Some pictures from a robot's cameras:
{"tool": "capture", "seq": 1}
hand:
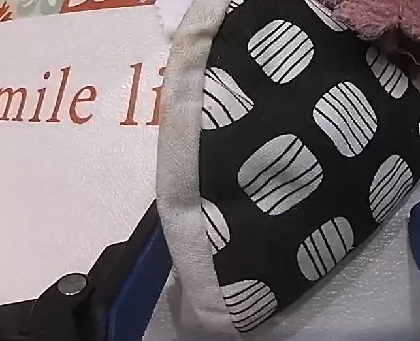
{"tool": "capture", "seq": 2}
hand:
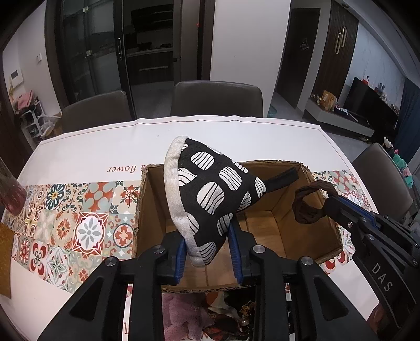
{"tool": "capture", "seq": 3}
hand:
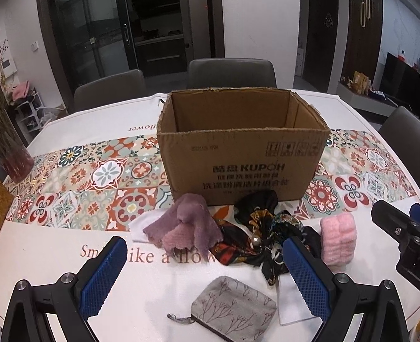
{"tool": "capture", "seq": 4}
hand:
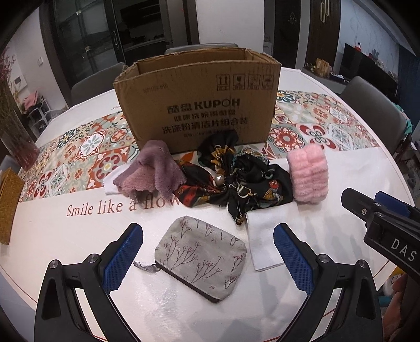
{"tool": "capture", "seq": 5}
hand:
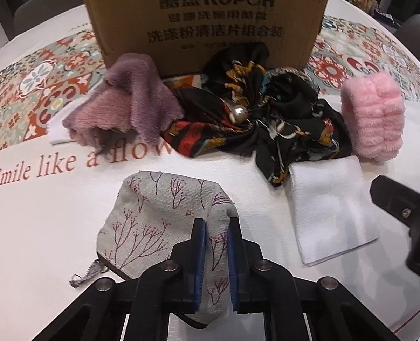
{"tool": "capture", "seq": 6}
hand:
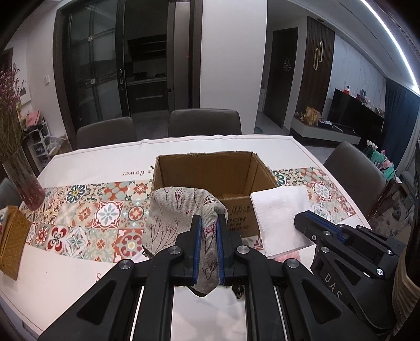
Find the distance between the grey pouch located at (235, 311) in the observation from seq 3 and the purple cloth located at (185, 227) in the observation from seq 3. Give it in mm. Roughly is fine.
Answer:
Approximately 136 millimeters.
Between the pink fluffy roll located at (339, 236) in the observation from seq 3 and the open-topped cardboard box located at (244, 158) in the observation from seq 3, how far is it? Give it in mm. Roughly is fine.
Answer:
Approximately 177 millimeters.
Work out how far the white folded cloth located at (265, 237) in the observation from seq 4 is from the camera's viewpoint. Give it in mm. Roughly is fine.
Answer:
Roughly 184 millimeters from the viewpoint.
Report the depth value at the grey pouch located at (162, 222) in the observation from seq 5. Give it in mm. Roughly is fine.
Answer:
134 millimeters or so.
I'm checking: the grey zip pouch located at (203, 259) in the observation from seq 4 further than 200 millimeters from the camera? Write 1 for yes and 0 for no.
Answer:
0
